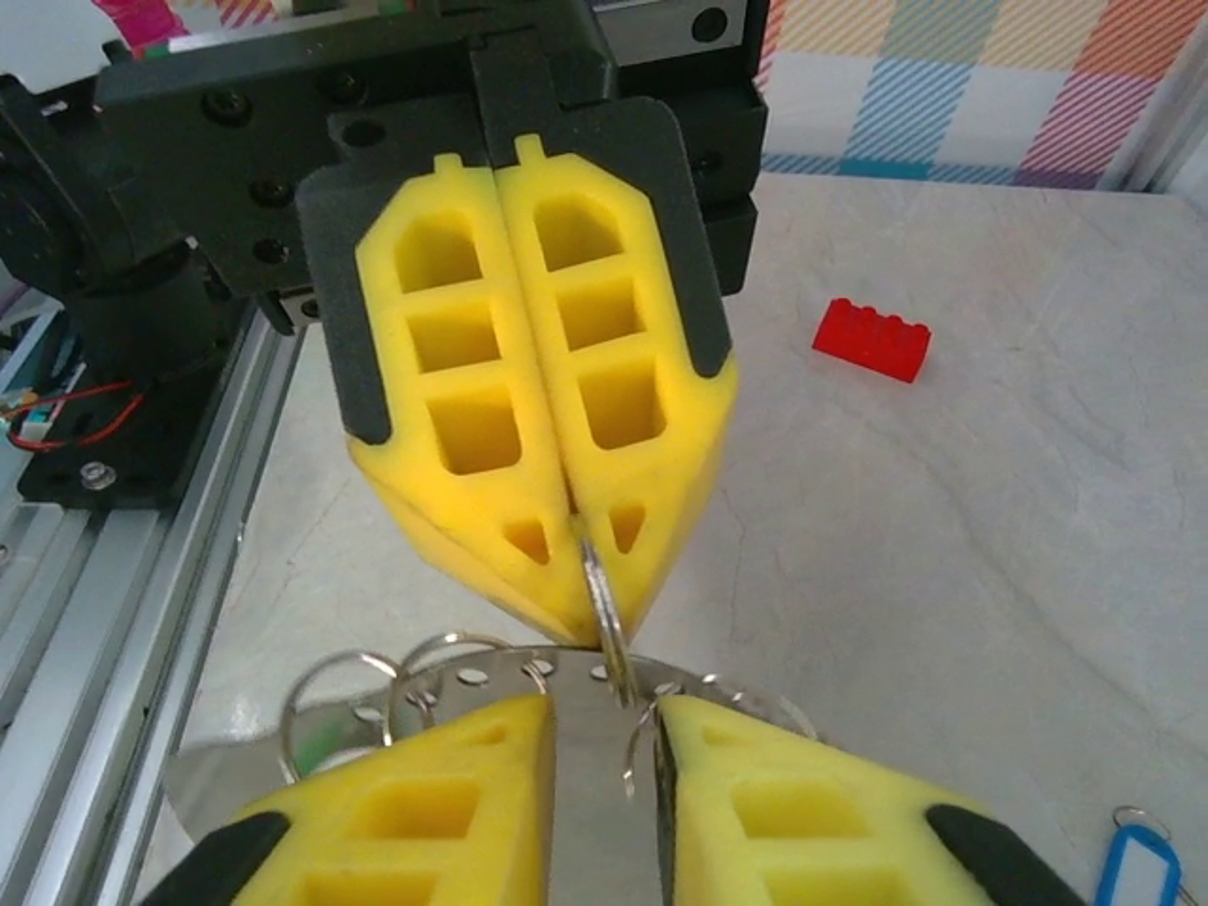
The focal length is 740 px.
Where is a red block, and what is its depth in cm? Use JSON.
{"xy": [865, 338], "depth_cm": 44.3}
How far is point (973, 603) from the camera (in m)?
0.344
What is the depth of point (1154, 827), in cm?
28.2
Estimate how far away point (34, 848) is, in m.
0.248
